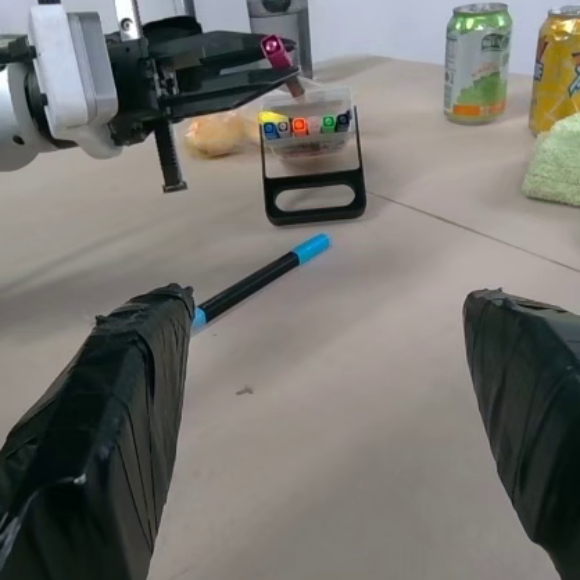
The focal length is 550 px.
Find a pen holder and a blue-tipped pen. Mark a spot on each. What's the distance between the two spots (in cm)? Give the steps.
Pen holder: pixel (312, 129), depth ~ 40.1 cm
Blue-tipped pen: pixel (303, 253), depth ~ 36.6 cm
Difference in the image plane ~ 9.1 cm
Depth difference = 40.1 - 36.6 = 3.5 cm
Distance = sqrt(difference in the image plane**2 + depth difference**2) = sqrt(9.1**2 + 3.5**2) = 9.7 cm
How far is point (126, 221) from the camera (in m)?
0.461
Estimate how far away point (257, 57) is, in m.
0.296
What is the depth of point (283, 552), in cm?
19.9
